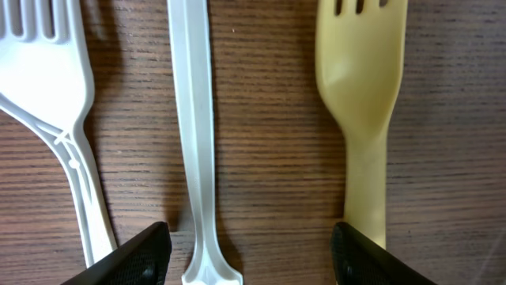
Q: Which way and how far, horizontally and vertically, to line the fingers up with the white fork seen at 46,75? Answer in a sentence.
A: I'd say 5.3 cm to the left and 5.9 cm up.
Q: Tell me how far into the scene the white fork seen at 46,75 sits, measured from the camera. Answer in a sentence.
A: The white fork seen at 46,75 sits about 6.6 cm away.
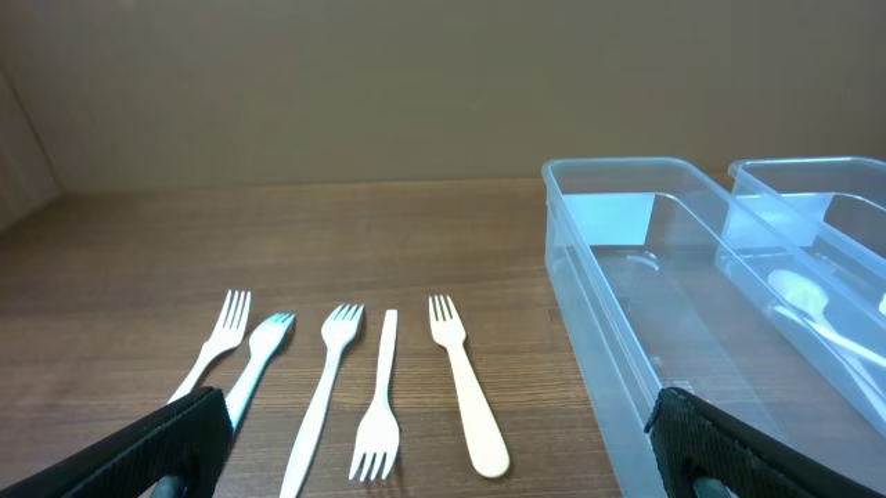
Q: Which way and how far, horizontally and vertically, to line the fingers up with the white fork seen at 377,444? Answer in a sentence.
A: I'd say 4.1 cm to the left and 15.6 cm down.
Q: Tell me how far into the scene the white fork seen at 377,444 sits, measured from the camera. Answer in a sentence.
A: The white fork seen at 377,444 sits about 27.5 cm away.
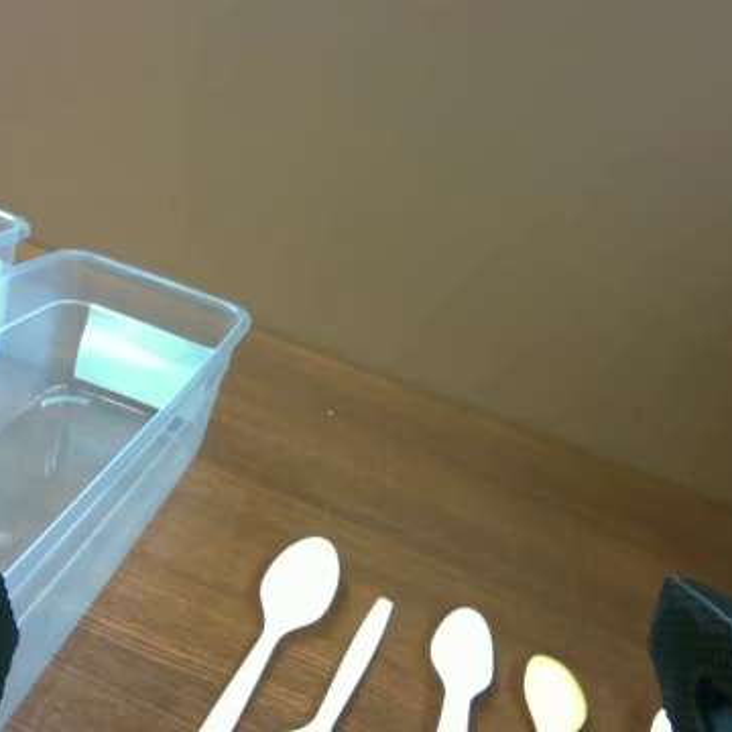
Q: Which way and how far, horizontally and vertically, to line the fingers up with the white spoon seen at 462,639? Answer in a sentence.
A: I'd say 6.8 cm to the right and 20.4 cm down.
Q: Tell me how far into the scene the white spoon seen at 462,639 sits, measured from the camera. Answer in a sentence.
A: The white spoon seen at 462,639 sits about 34.5 cm away.
